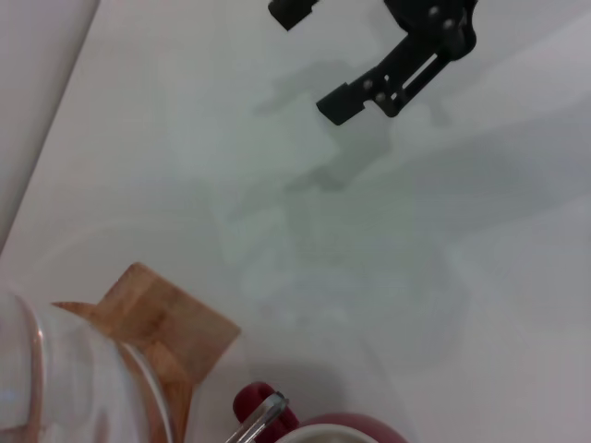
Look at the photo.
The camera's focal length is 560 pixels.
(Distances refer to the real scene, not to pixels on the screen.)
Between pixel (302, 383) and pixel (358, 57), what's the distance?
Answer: Best guess: 238 millimetres.
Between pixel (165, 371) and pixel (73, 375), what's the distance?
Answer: Best guess: 46 millimetres.
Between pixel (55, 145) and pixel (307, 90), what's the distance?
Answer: Best guess: 205 millimetres.
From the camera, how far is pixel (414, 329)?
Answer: Its depth is about 344 millimetres.
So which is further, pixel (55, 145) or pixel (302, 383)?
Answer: Pixel (55, 145) is more distant.
